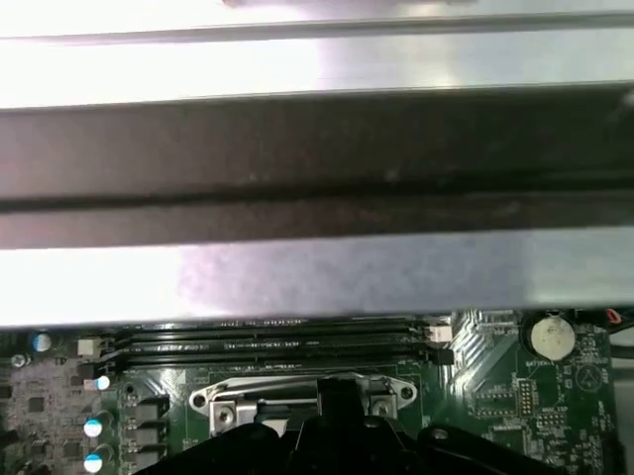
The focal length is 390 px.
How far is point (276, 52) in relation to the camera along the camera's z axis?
0.699 ft

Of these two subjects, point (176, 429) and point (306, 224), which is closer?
point (306, 224)

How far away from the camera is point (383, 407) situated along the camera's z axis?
0.17 metres

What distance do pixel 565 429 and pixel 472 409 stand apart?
0.04 meters

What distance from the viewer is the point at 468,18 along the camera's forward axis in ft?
0.70

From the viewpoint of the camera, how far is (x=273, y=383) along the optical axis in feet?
0.58

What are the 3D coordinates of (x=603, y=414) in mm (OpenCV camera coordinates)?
(132, 79, 178)

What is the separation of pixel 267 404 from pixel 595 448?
150 mm

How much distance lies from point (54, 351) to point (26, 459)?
0.161 feet

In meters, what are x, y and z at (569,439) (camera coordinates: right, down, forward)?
(0.116, 0.091, 0.177)

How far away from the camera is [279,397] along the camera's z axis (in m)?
0.17

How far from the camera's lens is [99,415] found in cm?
17.3

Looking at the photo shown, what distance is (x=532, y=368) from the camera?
0.588 feet

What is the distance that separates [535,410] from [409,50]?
191 mm

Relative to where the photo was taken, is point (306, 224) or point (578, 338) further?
point (578, 338)

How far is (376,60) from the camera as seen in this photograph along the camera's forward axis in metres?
0.21

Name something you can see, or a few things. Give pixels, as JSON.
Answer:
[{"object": "case wall", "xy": [317, 168]}]

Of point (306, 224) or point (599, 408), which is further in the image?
point (599, 408)
